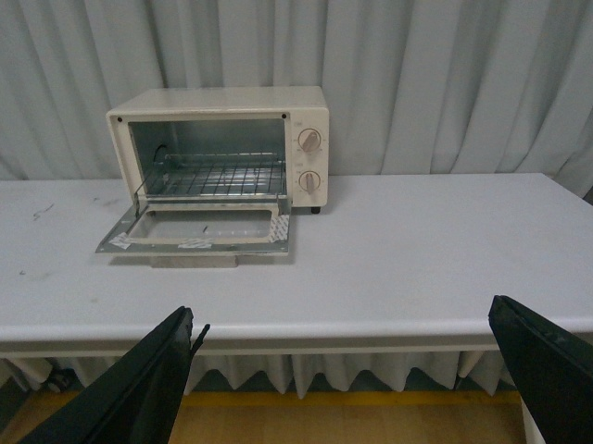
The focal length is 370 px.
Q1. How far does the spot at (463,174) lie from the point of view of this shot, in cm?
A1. 85.2 cm

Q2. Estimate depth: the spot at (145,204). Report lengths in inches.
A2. 24.8 in

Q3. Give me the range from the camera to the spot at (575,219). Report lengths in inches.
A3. 27.3 in

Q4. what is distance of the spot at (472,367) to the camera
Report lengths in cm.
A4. 99.7 cm

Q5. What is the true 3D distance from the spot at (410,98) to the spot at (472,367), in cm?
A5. 73.7 cm

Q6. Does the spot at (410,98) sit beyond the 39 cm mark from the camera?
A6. Yes

